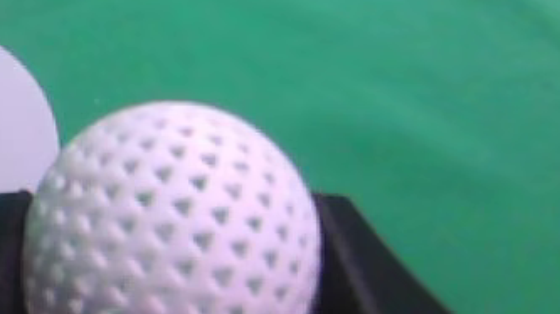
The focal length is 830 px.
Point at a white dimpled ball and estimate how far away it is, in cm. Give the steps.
Position in the image: (170, 247)
Edge pixels: (24, 261), (318, 261)
Size in pixels = 318 − 24 = 294 px
Actual size ≈ 3.6 cm
Distance = focal length × actual size / size in pixels = 830 × 3.6 / 294 = 10.2 cm
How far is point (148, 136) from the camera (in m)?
0.105
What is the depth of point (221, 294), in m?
0.095
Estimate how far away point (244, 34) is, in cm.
34.6
